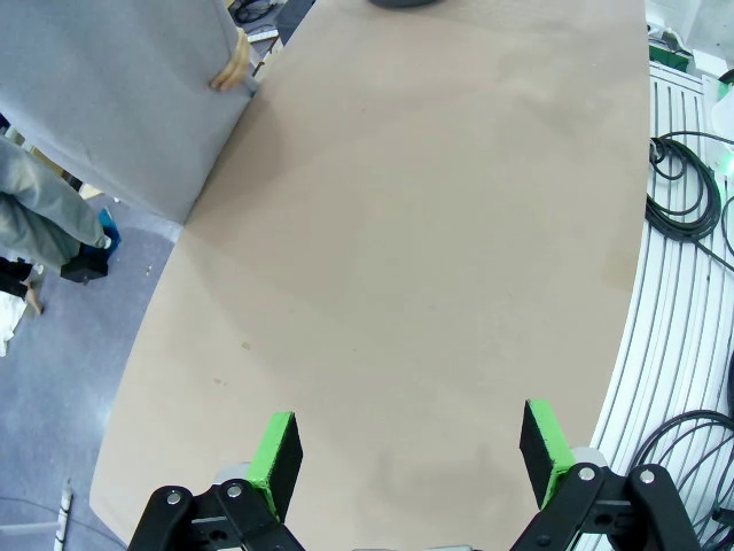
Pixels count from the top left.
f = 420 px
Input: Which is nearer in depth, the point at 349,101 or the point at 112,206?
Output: the point at 349,101
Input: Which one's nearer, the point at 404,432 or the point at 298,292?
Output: the point at 404,432
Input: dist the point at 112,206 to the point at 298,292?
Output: 75.1 inches
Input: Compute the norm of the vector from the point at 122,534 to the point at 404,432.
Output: 18.3 inches
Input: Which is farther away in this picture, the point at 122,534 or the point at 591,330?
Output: the point at 122,534
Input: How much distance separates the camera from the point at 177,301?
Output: 21.0 inches
